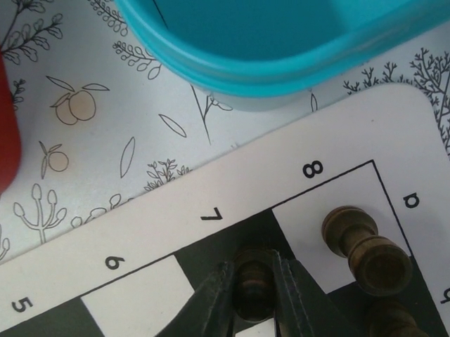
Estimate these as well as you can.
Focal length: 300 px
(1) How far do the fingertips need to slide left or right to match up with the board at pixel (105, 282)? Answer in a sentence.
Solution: The arm's lateral step to align the jaws with the board at pixel (105, 282) is 2.1 inches to the left.
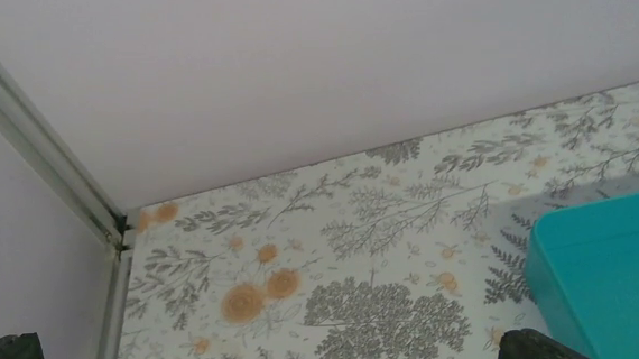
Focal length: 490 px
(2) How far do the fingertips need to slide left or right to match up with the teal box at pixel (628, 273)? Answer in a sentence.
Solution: The arm's lateral step to align the jaws with the teal box at pixel (628, 273) is 10.5 inches to the right.
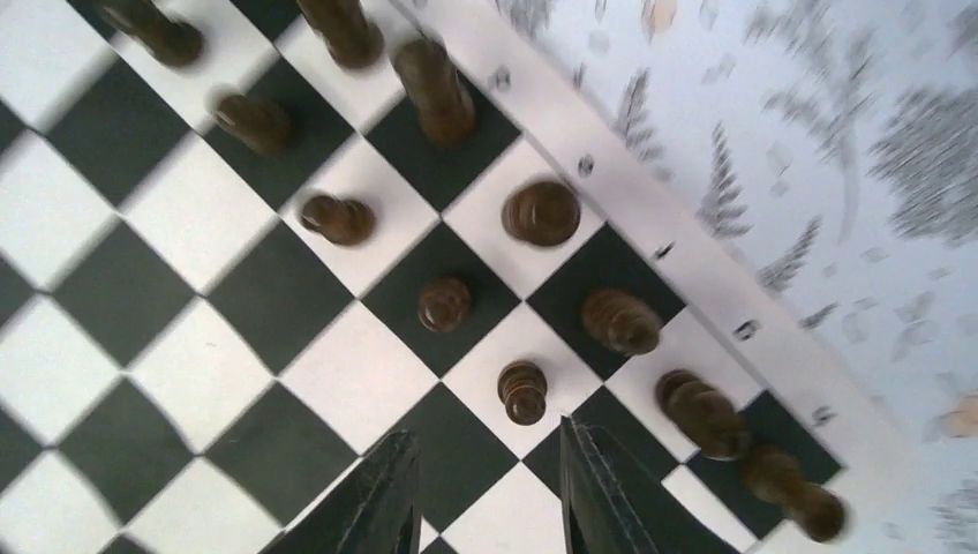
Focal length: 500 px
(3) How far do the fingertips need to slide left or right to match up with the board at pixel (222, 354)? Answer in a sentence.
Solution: The arm's lateral step to align the jaws with the board at pixel (222, 354) is 3.6 inches to the left.
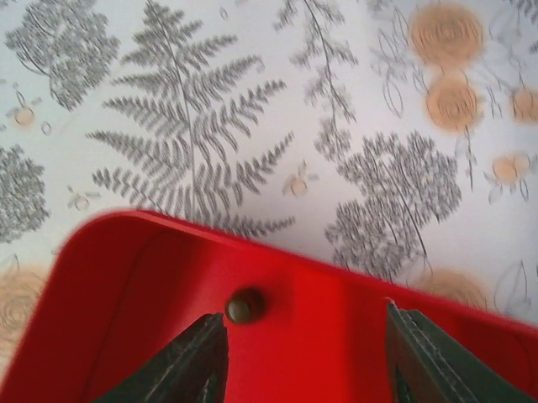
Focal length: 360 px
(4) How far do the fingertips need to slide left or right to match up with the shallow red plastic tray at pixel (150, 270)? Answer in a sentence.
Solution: The arm's lateral step to align the jaws with the shallow red plastic tray at pixel (150, 270) is 3.0 inches to the left.
